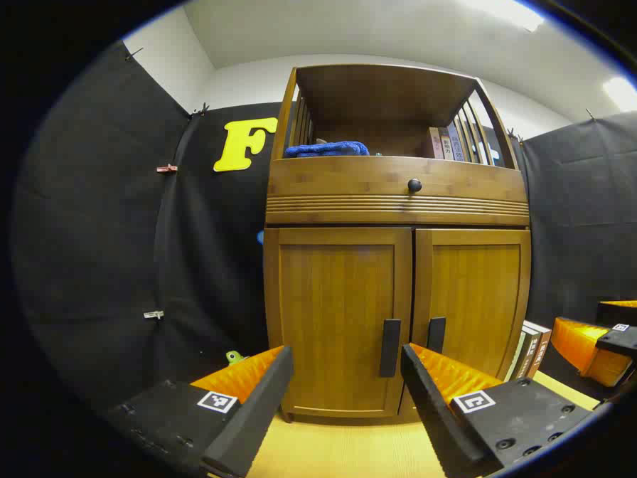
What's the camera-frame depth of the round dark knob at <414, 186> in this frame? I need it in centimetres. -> 37.4
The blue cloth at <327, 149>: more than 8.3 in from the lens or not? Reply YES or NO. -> YES
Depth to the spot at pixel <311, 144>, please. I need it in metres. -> 0.804
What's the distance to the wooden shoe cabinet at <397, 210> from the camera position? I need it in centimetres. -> 39.4
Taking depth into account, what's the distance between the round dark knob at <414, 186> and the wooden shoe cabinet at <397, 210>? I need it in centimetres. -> 6.1
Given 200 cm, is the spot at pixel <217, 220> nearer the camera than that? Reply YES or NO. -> YES
